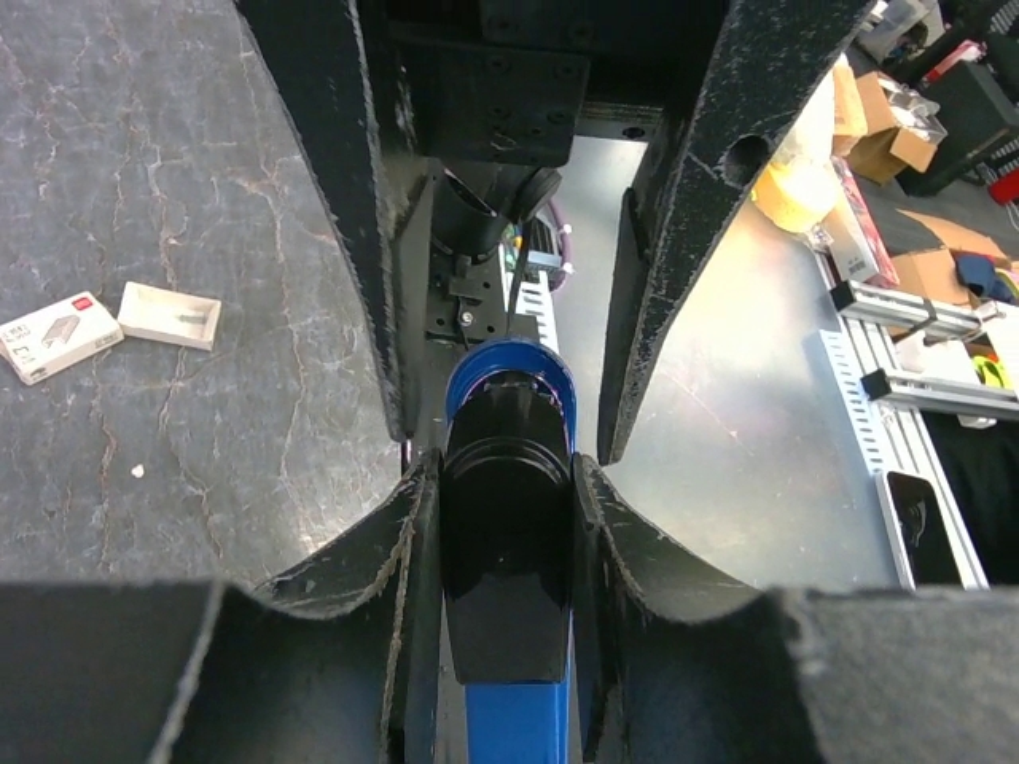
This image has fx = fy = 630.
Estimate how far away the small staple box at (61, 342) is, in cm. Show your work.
True size: about 3.3 cm
Endpoints: (44, 309), (72, 363)
Size in pixels = sqrt((72 - 44)^2 + (363 - 309)^2) = 61 px
Distance = focal length * true size / size in pixels = 630 * 3.3 / 61 = 34.1 cm
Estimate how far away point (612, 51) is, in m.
0.125
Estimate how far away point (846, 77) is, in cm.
77.6
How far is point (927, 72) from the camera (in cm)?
320.8
